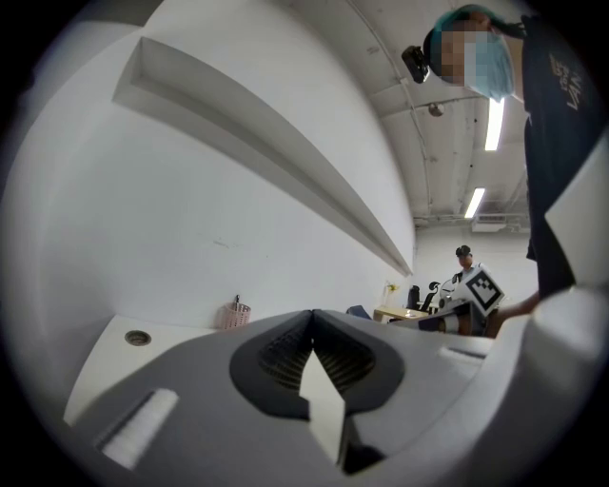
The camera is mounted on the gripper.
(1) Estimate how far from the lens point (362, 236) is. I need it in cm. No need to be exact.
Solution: 116
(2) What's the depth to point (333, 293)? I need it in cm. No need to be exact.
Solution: 87
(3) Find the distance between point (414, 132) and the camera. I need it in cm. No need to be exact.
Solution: 144
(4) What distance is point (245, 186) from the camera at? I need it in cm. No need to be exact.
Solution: 48
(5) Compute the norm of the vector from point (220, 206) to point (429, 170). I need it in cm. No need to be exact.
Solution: 318
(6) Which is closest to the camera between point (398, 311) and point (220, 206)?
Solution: point (220, 206)
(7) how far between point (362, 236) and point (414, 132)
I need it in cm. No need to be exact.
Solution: 188
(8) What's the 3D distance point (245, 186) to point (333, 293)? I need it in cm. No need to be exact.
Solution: 76
